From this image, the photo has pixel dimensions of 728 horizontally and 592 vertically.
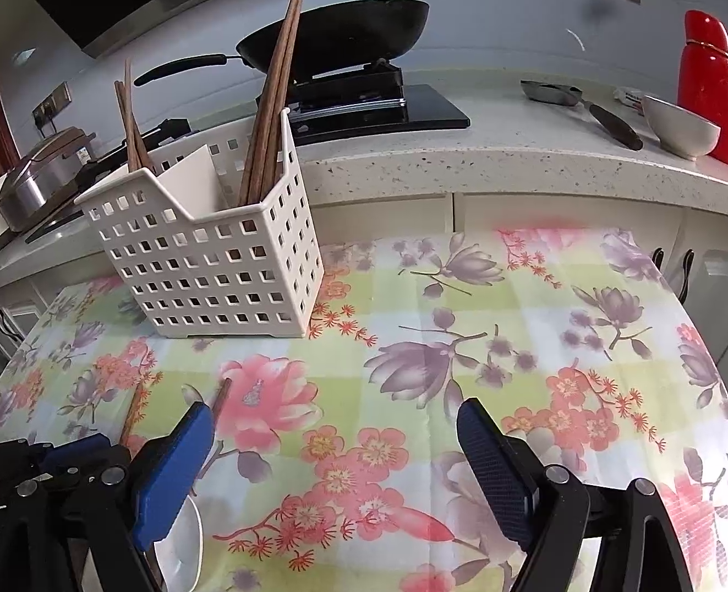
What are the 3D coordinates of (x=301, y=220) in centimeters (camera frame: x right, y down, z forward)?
(-4.4, -5.5, 23.5)

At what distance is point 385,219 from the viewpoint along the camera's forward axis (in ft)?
0.984

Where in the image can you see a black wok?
(346, 23)

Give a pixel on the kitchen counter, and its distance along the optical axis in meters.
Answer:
(500,157), 0.236 meters

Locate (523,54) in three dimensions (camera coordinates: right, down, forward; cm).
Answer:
(39.6, -58.7, 60.1)

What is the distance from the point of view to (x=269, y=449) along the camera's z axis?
176mm

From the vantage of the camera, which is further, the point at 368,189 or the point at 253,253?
the point at 368,189

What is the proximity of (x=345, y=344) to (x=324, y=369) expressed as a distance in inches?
0.97

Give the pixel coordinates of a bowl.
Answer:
[679, 126]

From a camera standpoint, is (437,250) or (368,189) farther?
(437,250)

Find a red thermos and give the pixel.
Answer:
(709, 85)

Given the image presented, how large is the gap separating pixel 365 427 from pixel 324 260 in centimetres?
17.2

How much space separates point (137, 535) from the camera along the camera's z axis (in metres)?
0.048

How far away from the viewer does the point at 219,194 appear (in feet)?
0.796

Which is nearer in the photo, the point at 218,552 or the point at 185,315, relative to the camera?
the point at 218,552

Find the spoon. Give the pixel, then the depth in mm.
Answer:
[180, 547], 126 mm

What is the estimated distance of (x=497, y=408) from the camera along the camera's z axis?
0.177 metres

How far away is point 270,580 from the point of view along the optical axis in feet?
0.378

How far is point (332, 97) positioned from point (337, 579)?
1.659ft

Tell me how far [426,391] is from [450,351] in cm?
3.5

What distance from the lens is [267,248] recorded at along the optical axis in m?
0.190

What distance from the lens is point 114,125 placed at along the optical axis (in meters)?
0.759
